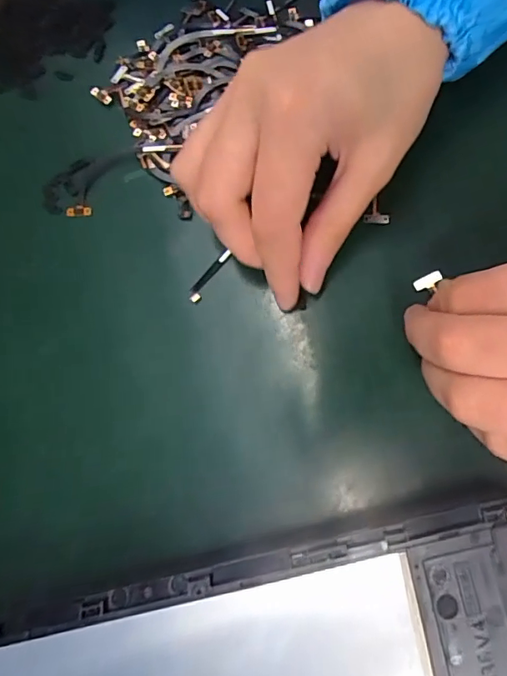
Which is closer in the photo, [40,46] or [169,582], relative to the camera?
[169,582]

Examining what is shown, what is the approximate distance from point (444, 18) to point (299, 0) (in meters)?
0.111

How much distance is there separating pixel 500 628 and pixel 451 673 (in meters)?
0.018

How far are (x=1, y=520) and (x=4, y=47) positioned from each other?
221mm

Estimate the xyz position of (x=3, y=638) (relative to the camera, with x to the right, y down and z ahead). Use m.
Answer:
(-0.068, 0.081, 0.179)

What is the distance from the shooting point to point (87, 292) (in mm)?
230

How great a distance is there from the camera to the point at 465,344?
0.140 meters

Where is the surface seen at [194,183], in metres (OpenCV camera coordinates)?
(-0.021, -0.057, 0.177)

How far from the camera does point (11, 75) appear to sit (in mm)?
254

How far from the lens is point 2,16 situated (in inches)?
10.23

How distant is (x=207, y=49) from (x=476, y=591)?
24.2cm

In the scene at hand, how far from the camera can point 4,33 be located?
0.257 meters

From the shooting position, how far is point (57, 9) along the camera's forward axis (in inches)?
10.10

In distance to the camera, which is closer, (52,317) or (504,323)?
(504,323)

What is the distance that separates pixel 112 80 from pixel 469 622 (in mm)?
260

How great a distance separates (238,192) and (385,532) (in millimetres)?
119

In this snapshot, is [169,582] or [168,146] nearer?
[169,582]

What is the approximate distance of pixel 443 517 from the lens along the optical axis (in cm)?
16.1

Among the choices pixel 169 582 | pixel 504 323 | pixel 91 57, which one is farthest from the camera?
pixel 91 57

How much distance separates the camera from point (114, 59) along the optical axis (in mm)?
243

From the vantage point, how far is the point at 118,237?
0.750 ft

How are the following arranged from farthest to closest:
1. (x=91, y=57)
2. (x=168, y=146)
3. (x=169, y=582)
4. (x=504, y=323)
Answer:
(x=91, y=57), (x=168, y=146), (x=169, y=582), (x=504, y=323)

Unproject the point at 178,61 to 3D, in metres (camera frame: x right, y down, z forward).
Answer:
(-0.037, -0.136, 0.227)
